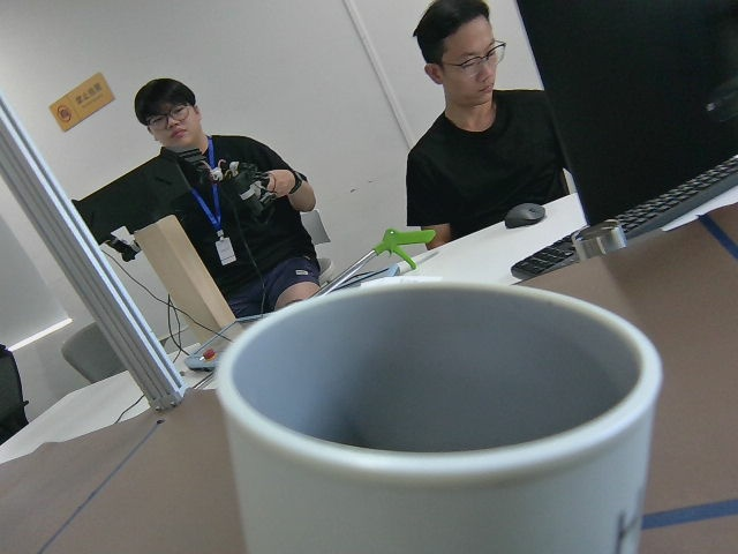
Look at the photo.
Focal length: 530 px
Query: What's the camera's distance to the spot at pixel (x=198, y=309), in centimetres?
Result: 157.5 centimetres
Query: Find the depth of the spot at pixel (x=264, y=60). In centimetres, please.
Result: 257.5 centimetres
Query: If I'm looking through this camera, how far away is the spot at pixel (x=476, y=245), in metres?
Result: 1.270 metres
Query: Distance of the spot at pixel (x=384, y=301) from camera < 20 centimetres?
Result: yep
